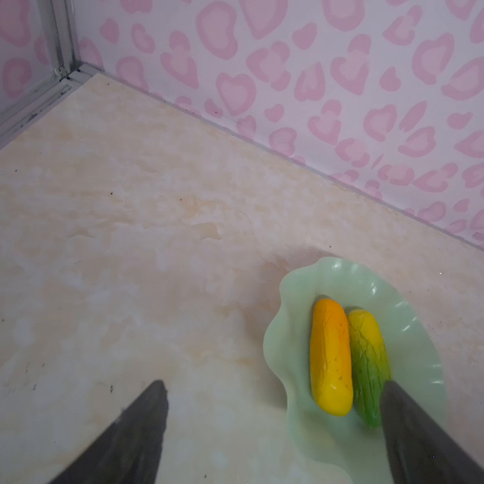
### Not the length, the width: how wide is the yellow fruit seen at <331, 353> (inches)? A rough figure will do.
2 inches

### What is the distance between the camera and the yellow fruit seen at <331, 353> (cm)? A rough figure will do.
30 centimeters

